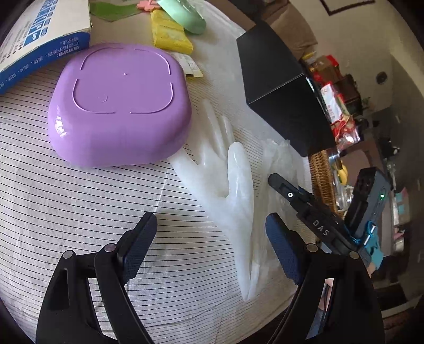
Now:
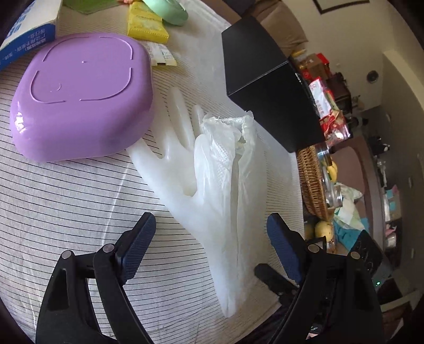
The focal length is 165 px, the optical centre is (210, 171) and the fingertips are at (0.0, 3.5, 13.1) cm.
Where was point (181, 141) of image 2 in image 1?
[214, 150]
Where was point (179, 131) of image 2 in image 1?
[212, 140]
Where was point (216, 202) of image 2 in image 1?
[246, 203]
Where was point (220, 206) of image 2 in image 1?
[249, 207]
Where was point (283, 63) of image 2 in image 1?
[298, 76]
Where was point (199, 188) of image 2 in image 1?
[231, 191]
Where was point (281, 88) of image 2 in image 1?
[296, 98]
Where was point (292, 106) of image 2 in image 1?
[306, 114]
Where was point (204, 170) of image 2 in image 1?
[236, 176]
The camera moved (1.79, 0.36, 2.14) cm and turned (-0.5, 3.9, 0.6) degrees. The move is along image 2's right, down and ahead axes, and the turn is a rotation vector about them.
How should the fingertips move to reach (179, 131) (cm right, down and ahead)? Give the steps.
In image 1: (212, 140)
Lens distortion: too large to triangulate
Depth ~ 16.1 cm
Right of the camera ~ -3.2 cm
Down from the camera ~ -4.1 cm
From the fingertips = (right, down, depth) - fingertips = (-3.2, -4.1, 16.1) - (0.0, 3.5, 13.1) = (-3.2, -7.6, 3.0) cm
If I closed now, would that point be between the fingertips? no
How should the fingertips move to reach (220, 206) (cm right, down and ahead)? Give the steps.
In image 1: (249, 207)
Lens distortion: too large to triangulate
Depth ~ 13.8 cm
Right of the camera = (x - centre x) * depth / focal length = (220 - 210) * 13.8 / 165 = 0.8 cm
Down from the camera = (y - centre y) * depth / focal length = (206 - 171) * 13.8 / 165 = 2.9 cm
From the fingertips = (right, down, depth) - fingertips = (0.8, 2.9, 13.8) - (0.0, 3.5, 13.1) = (0.8, -0.6, 0.7) cm
If I closed now, would that point be between the fingertips? maybe
